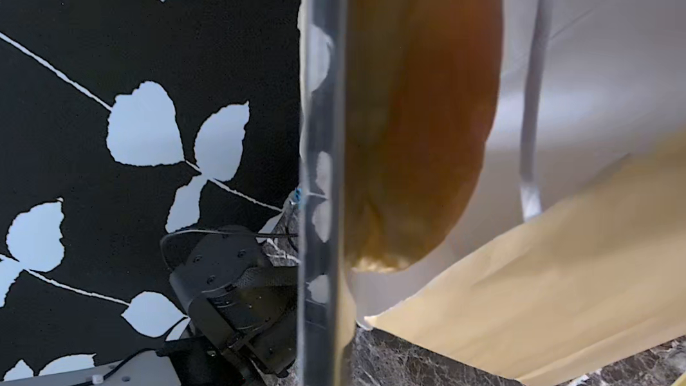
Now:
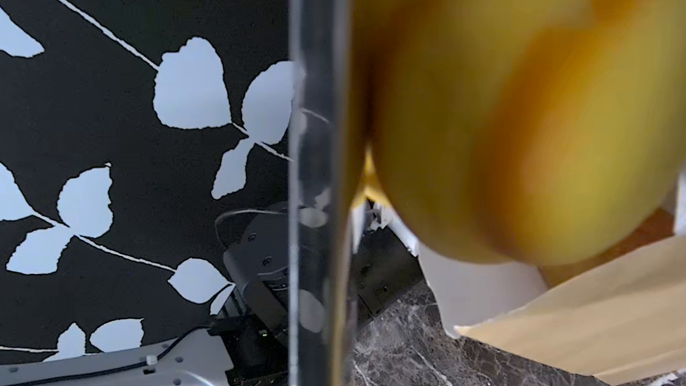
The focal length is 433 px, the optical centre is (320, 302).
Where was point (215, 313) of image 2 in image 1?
[168, 341]
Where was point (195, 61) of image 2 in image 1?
[148, 103]
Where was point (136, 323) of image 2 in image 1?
[87, 358]
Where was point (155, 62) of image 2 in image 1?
[108, 103]
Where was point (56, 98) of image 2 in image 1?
[8, 136]
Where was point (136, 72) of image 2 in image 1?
[89, 112]
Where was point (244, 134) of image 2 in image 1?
[197, 171]
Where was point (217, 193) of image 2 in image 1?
[171, 228]
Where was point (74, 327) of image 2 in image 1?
[21, 364]
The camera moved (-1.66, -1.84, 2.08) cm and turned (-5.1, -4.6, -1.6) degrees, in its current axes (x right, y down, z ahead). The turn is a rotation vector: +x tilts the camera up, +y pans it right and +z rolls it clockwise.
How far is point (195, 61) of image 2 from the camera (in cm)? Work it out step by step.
Same point in image 1: (148, 103)
Lens distortion: small, but non-square pixels can throw off triangulation
Depth ≈ 48.6 cm
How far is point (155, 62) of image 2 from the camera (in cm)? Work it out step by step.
Same point in image 1: (108, 103)
Lens distortion: small, but non-square pixels can throw off triangulation
Depth ≈ 47.0 cm
